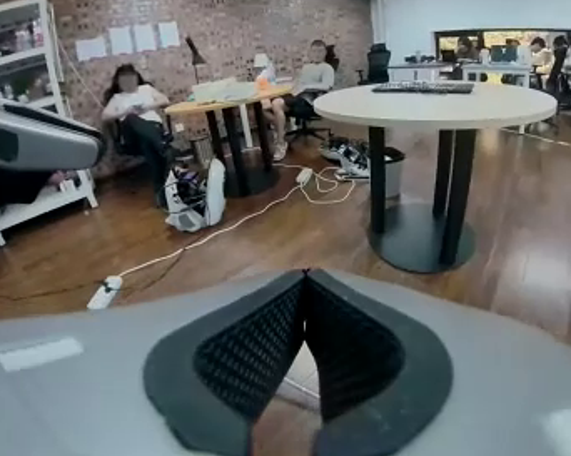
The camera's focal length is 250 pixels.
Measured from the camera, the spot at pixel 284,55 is 3.02 meters away.
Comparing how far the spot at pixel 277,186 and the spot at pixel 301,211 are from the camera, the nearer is the spot at pixel 301,211.
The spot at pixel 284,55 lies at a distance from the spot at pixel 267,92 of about 2.27 meters.
